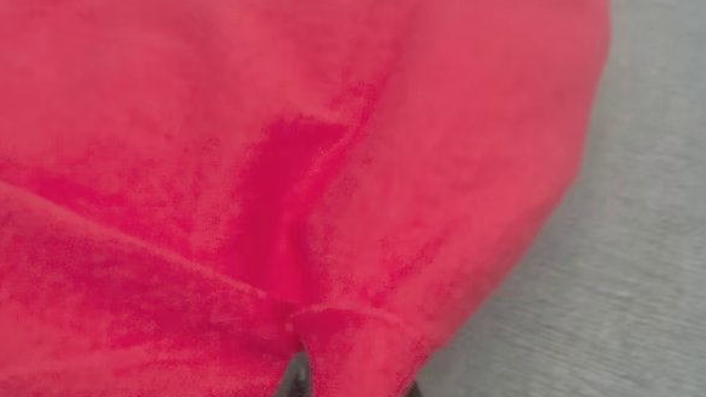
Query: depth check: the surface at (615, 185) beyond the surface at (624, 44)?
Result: No
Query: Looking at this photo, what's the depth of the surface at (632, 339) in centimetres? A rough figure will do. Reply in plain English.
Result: Approximately 13 cm.
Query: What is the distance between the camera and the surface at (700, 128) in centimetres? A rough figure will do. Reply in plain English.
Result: Around 17 cm.
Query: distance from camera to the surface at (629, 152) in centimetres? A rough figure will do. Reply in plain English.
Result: Looks like 16 cm.
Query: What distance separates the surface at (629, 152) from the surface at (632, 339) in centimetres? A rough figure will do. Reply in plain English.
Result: It comes to 6 cm.
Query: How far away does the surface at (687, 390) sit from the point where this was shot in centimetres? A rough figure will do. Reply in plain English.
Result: 12 cm or so.
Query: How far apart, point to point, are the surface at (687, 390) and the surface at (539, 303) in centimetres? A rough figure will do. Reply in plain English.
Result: Approximately 3 cm.
